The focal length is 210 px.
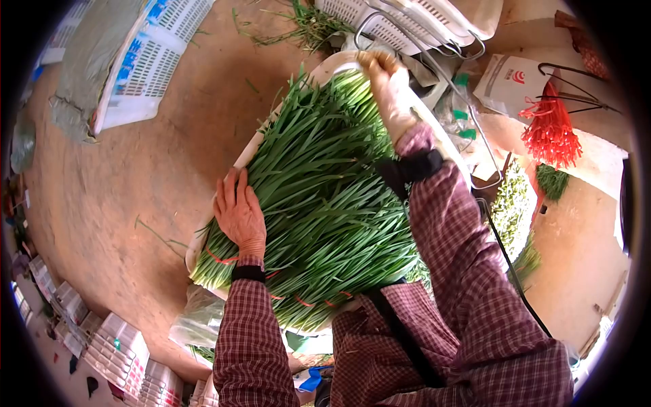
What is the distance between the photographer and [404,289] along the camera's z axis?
500 millimetres

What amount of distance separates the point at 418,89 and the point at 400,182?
50.5 cm

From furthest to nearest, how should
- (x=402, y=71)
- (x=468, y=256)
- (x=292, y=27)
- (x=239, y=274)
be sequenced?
1. (x=292, y=27)
2. (x=239, y=274)
3. (x=402, y=71)
4. (x=468, y=256)

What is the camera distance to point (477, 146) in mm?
653

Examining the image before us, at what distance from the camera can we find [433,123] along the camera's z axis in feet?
1.239

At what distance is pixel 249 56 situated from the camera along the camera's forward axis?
1.877ft

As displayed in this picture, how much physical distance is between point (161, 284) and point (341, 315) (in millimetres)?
1089

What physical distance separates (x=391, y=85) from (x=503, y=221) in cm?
53.5

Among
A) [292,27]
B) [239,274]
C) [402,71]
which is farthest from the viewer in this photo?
[292,27]

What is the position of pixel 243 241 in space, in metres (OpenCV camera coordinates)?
(-0.143, 0.066, 0.368)

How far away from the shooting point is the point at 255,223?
36.1 centimetres

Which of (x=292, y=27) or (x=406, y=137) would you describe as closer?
(x=406, y=137)

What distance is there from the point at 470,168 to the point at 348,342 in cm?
96.6

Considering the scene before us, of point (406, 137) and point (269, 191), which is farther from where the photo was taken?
point (269, 191)

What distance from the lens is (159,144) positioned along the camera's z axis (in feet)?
2.125

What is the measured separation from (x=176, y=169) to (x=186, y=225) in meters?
0.252

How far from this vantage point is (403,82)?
24.3 cm

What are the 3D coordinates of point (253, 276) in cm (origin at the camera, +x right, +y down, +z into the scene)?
(-11.7, 12.4, 33.8)

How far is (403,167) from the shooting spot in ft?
0.902

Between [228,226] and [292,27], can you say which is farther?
[292,27]

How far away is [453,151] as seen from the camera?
39.8 cm

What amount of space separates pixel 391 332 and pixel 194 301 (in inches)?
31.19

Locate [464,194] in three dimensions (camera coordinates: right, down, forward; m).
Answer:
(0.200, -0.015, 0.236)
